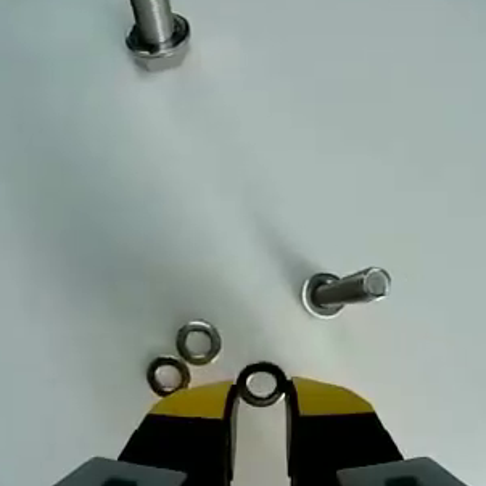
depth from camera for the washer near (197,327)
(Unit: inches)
~5.4 in

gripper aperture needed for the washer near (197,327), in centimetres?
~1.9 cm

